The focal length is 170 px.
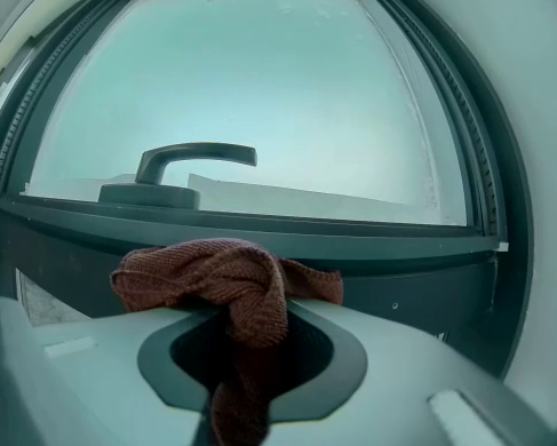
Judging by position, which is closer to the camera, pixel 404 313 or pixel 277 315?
pixel 277 315

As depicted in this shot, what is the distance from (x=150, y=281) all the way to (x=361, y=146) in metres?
0.256

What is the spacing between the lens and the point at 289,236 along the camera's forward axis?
10.7 cm

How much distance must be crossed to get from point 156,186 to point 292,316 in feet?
0.497

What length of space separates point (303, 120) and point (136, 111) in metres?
0.243

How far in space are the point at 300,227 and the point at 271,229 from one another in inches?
0.82

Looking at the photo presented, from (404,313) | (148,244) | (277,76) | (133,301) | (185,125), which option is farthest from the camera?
(277,76)

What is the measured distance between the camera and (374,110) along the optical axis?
0.215 meters

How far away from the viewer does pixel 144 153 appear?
139 millimetres

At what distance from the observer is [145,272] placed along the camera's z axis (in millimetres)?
79

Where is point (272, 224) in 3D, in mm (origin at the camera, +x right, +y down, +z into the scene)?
(-4, 1, 124)

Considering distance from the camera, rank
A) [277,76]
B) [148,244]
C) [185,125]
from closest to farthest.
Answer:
[148,244], [185,125], [277,76]

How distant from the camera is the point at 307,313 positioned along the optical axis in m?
0.079

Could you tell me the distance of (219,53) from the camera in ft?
0.634

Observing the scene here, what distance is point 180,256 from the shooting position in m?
0.084

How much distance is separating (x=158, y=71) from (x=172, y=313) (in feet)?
1.131

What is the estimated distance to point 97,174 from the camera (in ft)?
0.525

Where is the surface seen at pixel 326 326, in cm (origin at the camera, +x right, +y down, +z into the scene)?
(2.1, 4.4, 6.9)

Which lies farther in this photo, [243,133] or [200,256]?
[243,133]

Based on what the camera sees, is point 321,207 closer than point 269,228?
No

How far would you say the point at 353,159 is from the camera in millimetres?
202

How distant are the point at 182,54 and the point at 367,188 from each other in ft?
1.189

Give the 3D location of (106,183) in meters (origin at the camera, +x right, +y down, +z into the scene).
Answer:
(-0.223, -0.048, 0.159)
